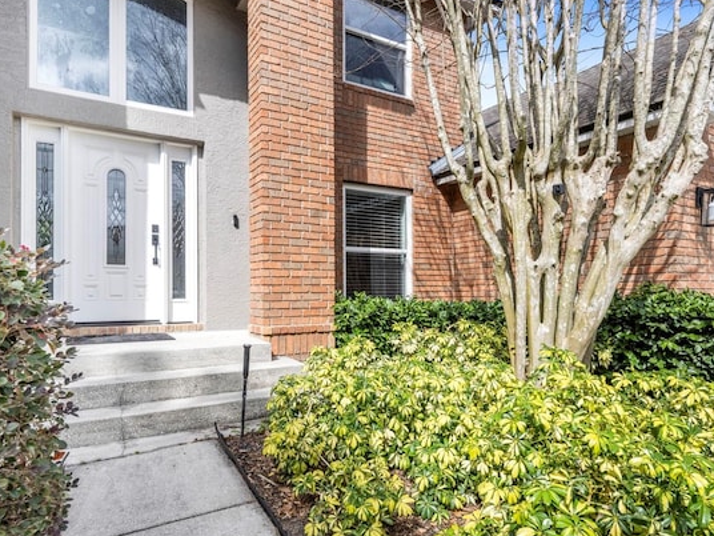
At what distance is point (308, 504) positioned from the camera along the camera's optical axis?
2.51 m

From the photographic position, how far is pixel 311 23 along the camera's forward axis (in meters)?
5.02

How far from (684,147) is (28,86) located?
20.4 ft

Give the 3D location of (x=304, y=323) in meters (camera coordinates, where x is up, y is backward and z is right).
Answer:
(-0.62, -4.78, -0.60)

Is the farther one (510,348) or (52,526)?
(510,348)

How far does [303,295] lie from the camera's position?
4.81 metres

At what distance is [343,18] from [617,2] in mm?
3905

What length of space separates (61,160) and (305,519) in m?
4.50

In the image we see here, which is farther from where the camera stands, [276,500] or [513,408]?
[276,500]

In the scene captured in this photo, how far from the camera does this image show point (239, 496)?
2562 mm

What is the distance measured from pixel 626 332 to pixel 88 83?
249 inches

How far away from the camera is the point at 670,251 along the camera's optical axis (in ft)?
16.1

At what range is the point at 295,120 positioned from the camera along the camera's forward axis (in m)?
4.84

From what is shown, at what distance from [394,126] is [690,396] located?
5.24 meters

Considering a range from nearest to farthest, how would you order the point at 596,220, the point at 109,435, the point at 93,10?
the point at 109,435, the point at 596,220, the point at 93,10

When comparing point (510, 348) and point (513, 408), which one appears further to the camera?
point (510, 348)

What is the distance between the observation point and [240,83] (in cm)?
561

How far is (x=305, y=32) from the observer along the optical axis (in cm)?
497

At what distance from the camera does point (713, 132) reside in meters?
5.62

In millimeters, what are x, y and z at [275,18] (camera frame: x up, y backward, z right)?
(2804, -4760, -924)

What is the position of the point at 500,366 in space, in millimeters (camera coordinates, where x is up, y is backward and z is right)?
(-865, -3787, 1261)

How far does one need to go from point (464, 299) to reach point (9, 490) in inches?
247

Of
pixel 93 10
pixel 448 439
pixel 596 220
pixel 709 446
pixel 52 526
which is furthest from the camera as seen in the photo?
pixel 93 10
